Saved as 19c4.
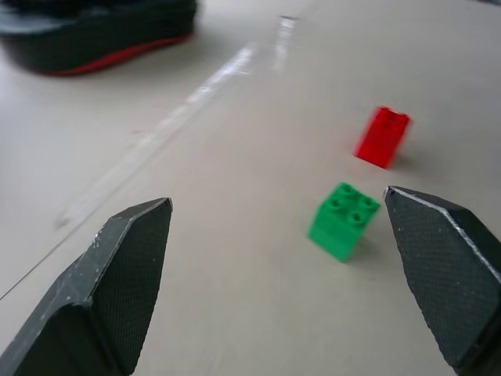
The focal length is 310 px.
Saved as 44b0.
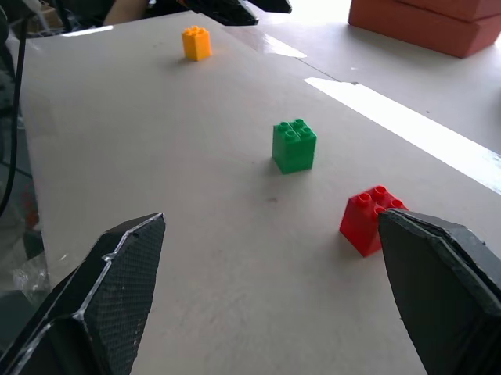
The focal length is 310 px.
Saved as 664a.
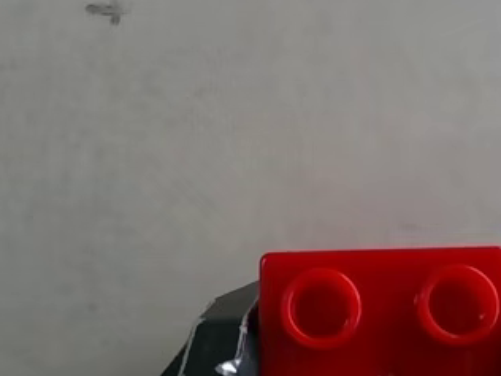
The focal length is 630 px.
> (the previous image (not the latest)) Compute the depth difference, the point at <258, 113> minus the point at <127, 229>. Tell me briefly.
298 mm, approximately.
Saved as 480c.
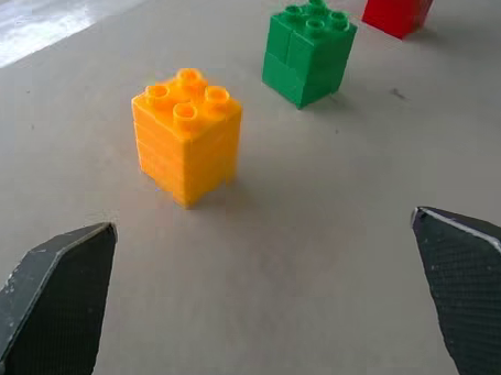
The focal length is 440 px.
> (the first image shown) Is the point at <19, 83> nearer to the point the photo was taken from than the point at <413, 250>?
No.
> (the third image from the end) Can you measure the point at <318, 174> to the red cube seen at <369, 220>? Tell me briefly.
Somewhere around 92 mm.
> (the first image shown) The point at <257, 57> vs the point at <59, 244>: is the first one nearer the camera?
No.
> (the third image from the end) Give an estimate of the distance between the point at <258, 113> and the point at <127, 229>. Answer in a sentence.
It's about 318 mm.
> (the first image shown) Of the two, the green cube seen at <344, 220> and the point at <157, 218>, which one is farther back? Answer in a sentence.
The green cube seen at <344, 220> is more distant.
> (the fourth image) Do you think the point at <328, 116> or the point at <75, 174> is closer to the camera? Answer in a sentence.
The point at <75, 174> is nearer the lens.
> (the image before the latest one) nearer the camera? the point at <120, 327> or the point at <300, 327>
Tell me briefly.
The point at <300, 327>, I think.
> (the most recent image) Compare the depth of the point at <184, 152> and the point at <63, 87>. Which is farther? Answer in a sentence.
The point at <63, 87> is deeper.
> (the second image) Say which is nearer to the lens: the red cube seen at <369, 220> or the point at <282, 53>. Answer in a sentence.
The red cube seen at <369, 220> is in front.
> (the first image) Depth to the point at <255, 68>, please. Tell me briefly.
Maybe 370 mm.
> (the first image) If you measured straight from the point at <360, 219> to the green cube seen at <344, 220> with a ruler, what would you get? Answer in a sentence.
I'd say 10 mm.
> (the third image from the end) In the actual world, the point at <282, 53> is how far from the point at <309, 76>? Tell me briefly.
Around 93 mm.
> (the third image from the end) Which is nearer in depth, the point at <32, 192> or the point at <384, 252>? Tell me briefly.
the point at <384, 252>
